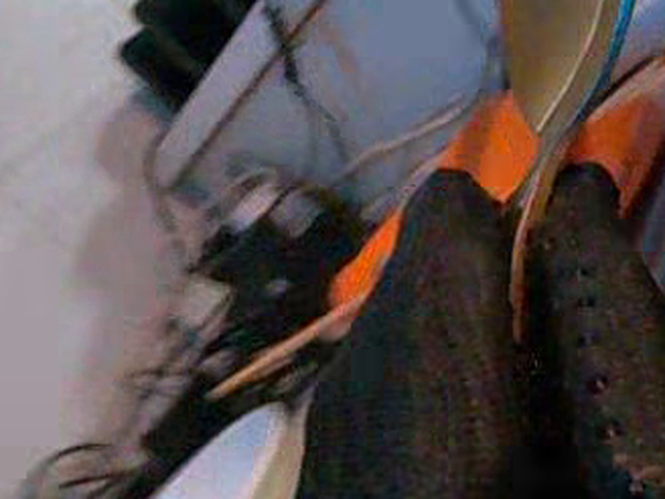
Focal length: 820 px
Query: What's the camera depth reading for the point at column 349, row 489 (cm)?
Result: Around 6.1 cm
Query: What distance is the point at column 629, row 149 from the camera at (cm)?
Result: Around 37.7 cm
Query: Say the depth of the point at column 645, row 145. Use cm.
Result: Around 37.4 cm
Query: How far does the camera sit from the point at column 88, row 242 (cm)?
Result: Around 91.6 cm
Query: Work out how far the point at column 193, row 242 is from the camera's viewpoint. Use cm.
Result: Around 96.5 cm
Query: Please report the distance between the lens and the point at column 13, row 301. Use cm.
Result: Around 86.9 cm
